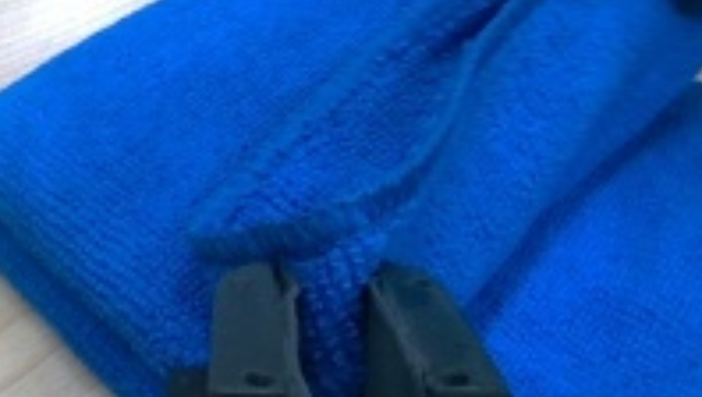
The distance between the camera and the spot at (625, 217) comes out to 6.7 inches.
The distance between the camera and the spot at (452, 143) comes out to 5.0 inches.
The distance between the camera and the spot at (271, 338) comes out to 3.3 inches.
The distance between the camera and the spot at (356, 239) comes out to 4.1 inches.
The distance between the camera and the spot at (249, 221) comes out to 4.1 inches.
